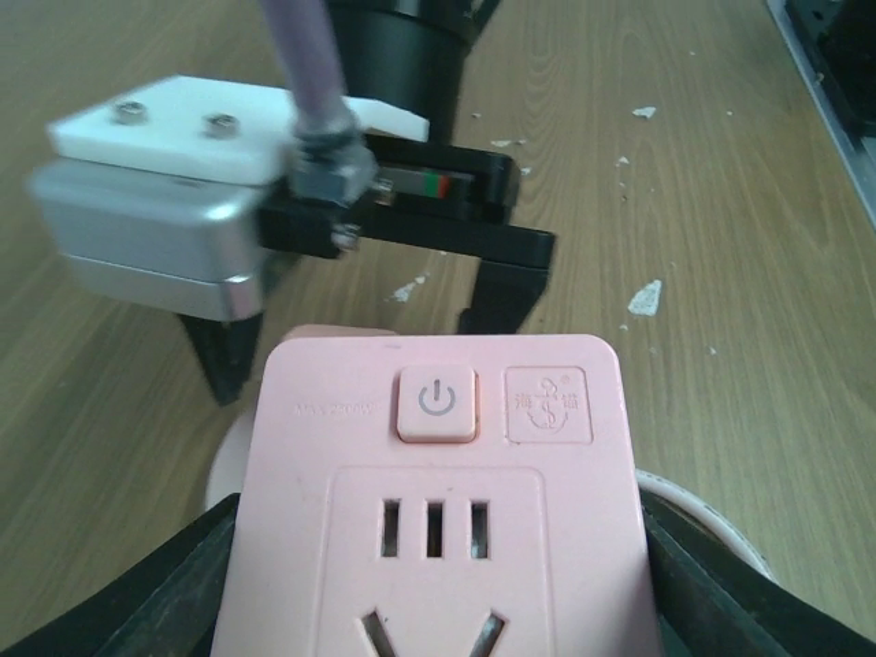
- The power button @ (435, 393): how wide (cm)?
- roughly 1 centimeter
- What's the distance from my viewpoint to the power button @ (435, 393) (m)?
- Maybe 0.08 meters.
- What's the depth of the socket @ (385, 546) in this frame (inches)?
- I'd say 3 inches.
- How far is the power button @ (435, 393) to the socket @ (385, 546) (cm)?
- It's about 2 centimeters.
